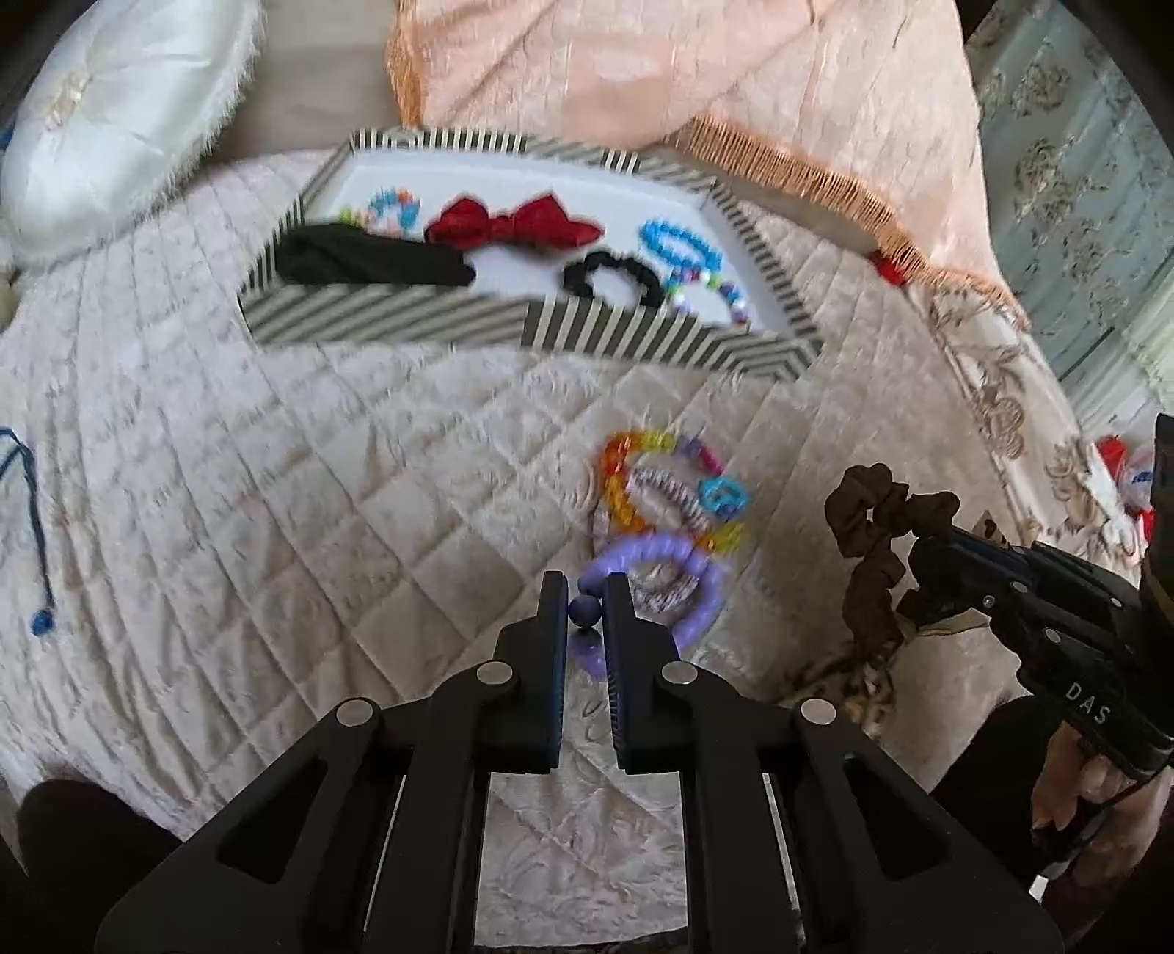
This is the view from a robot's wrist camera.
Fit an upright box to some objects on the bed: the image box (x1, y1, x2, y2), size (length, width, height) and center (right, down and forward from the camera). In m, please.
- striped box lid: [238, 128, 822, 381]; [0.357, 0.270, 0.036]; [-0.034, -0.186, 0.275] m

